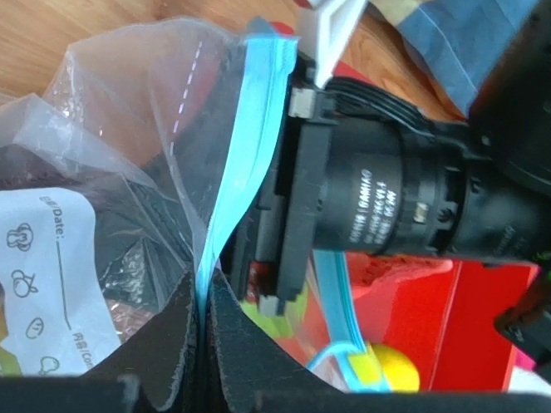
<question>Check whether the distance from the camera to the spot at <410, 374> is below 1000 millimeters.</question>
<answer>Yes</answer>
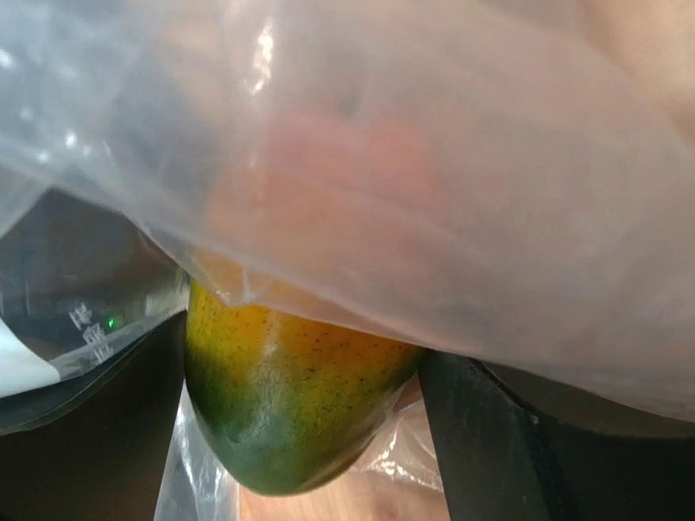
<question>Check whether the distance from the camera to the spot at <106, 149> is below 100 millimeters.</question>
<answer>No</answer>
